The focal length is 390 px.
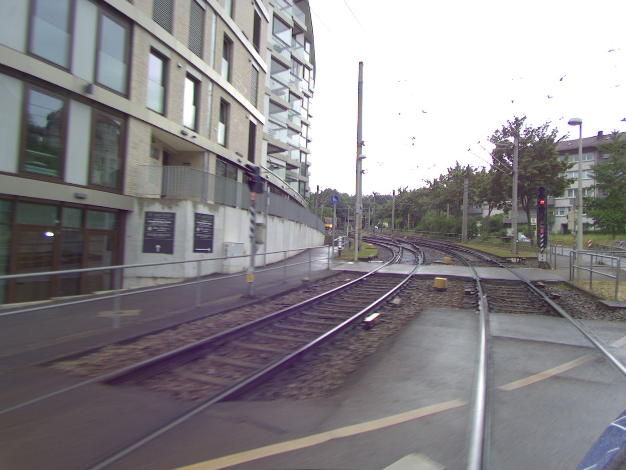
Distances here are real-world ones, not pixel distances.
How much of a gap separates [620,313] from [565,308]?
3.25 feet

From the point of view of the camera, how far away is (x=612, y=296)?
9.04 metres

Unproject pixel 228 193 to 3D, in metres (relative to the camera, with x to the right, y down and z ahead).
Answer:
(-3.09, -1.48, 14.22)

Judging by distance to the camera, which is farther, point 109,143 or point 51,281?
point 109,143

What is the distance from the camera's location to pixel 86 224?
10922 mm

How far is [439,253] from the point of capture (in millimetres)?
26427

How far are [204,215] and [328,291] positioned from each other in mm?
5311

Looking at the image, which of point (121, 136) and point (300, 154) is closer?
point (121, 136)

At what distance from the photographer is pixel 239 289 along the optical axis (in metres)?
10.0

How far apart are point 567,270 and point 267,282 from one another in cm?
1198

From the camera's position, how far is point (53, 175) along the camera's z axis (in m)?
10.1

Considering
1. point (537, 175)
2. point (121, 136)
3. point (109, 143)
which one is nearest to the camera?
point (121, 136)

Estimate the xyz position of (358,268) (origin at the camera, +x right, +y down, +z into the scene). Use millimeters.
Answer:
(1781, 1269, 15116)

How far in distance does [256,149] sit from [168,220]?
31.8 ft

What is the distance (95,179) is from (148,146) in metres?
1.92

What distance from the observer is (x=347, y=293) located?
1060cm

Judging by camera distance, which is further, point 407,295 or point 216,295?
point 407,295

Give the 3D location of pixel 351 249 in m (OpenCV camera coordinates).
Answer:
(2.37, 0.86, 24.20)

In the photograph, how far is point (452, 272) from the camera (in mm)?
14276

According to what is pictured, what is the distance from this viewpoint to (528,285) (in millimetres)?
12251

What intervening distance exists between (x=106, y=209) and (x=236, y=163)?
808cm

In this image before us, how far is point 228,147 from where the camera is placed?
1778 centimetres

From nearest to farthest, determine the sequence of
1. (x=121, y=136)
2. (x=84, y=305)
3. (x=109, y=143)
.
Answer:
(x=84, y=305)
(x=121, y=136)
(x=109, y=143)
